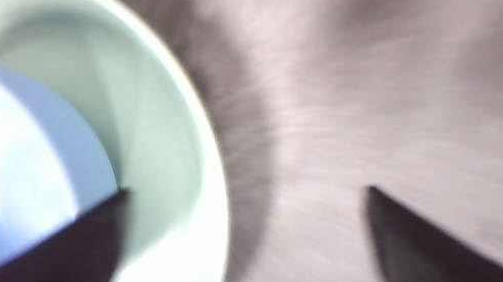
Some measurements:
Q1. Suppose the picture is rotated 270 degrees clockwise. Is the plate at pixel (38, 20) then in the top or bottom half?
A1. bottom

Q2. If you stood in front of the camera, facing it, which way, right or left, would you turn your head to look straight at the bowl at pixel (12, 164)?
A2. right

